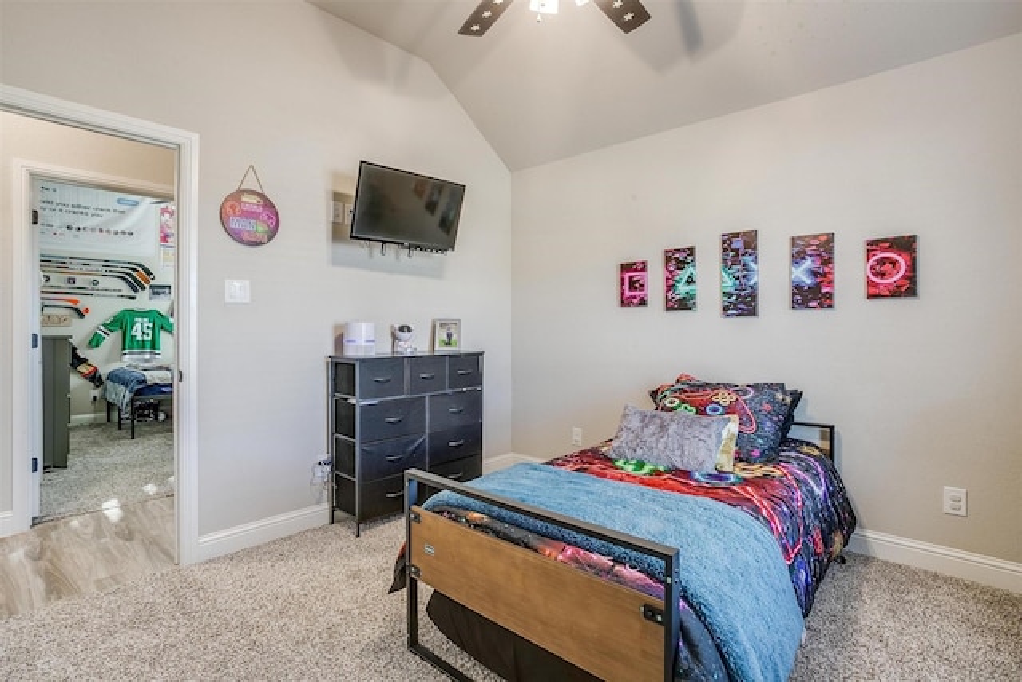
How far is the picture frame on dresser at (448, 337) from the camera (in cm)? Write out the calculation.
Endpoints: (446, 318), (446, 351)
Physical size ~ 24.3 cm
Size in the image = 351 - 318 = 33 px
Focal length ~ 500 px
Distance = focal length * physical size / size in the image = 500 * 24.3 / 33 = 368.2 cm
